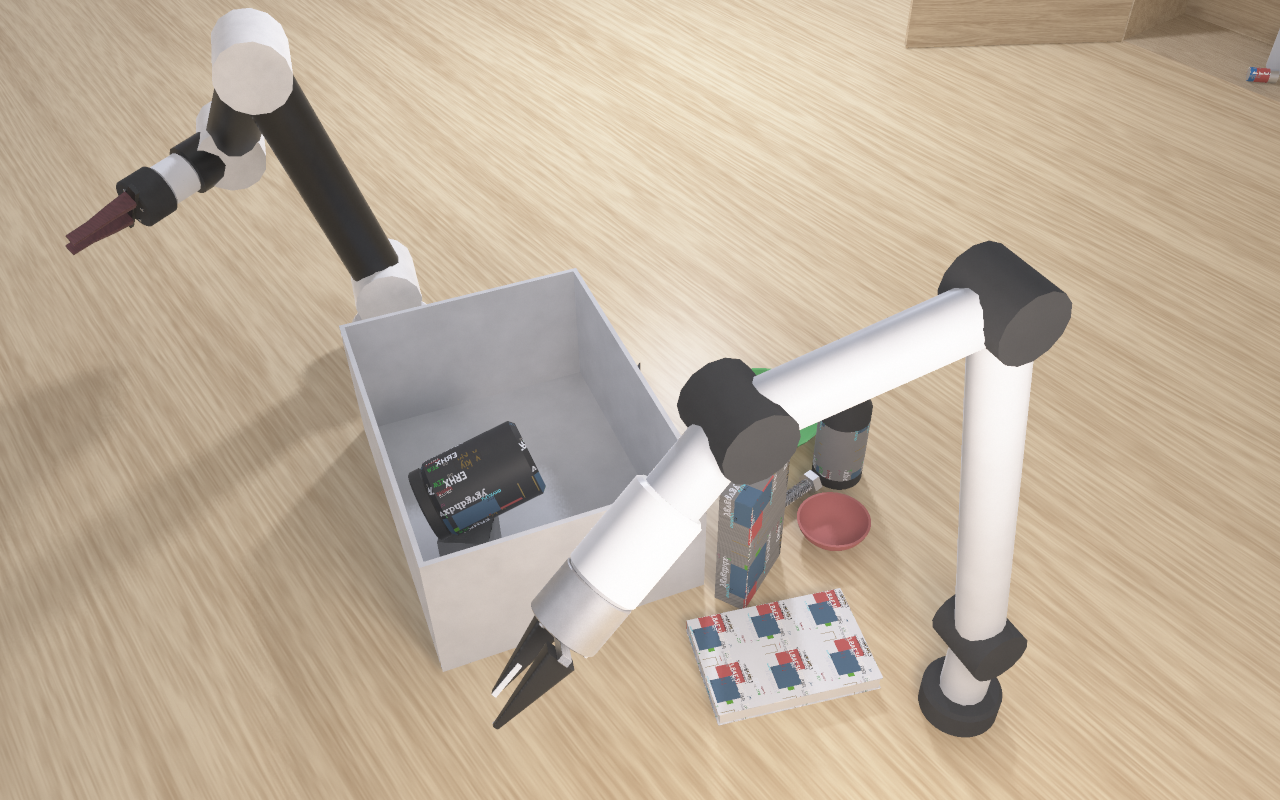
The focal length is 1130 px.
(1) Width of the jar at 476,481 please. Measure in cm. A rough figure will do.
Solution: 9 centimetres
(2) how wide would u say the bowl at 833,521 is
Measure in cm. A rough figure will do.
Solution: 8 centimetres
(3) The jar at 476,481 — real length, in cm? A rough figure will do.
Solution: 13 centimetres
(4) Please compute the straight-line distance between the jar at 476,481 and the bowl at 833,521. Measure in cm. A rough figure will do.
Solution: 43 centimetres
